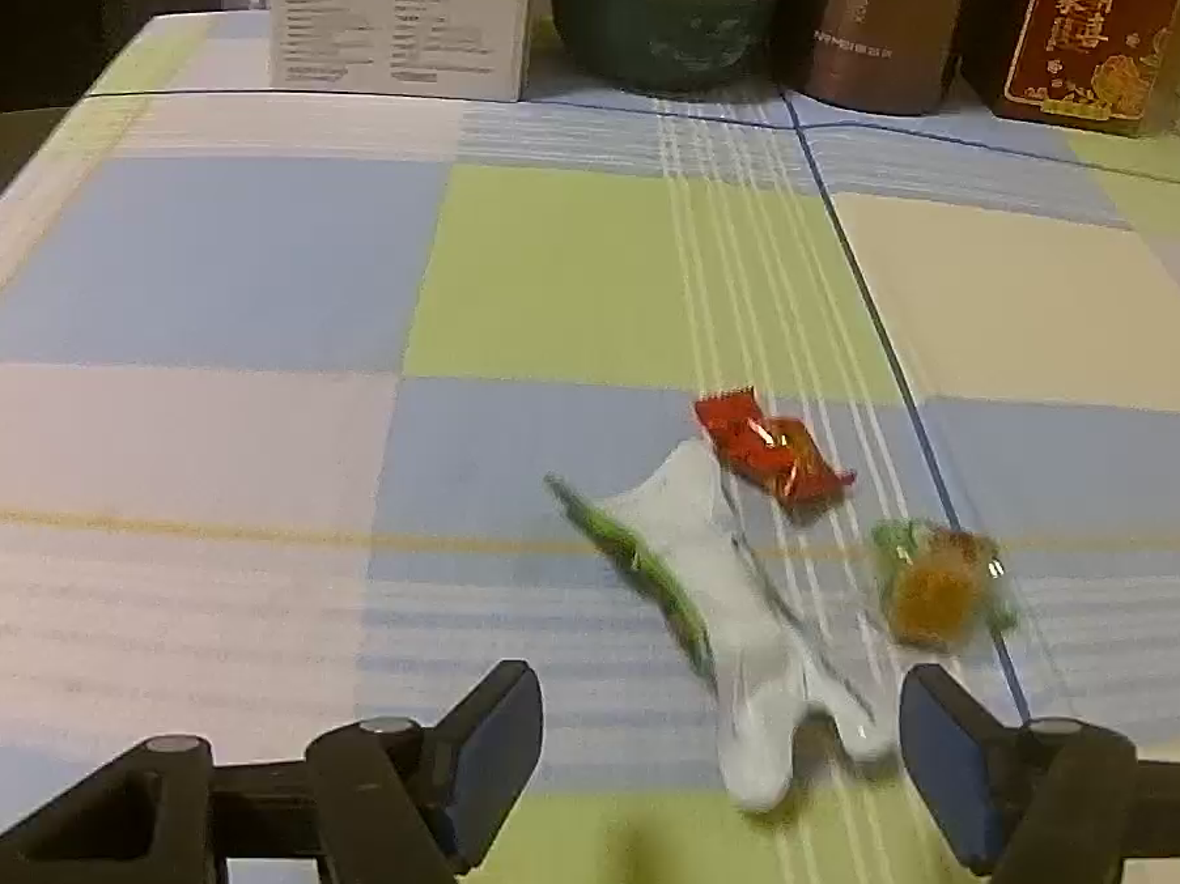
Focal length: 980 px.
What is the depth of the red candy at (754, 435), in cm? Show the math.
True size ~ 5.1 cm
Edge pixels: (702, 397), (835, 494)
Size in the image = sqrt((835 - 702)**2 + (494 - 397)**2) = 165 px
Distance = focal length * true size / size in the image = 980 * 5.1 / 165 = 30.3 cm
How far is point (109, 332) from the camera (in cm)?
30.1
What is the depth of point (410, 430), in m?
0.30
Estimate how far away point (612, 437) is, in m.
0.31
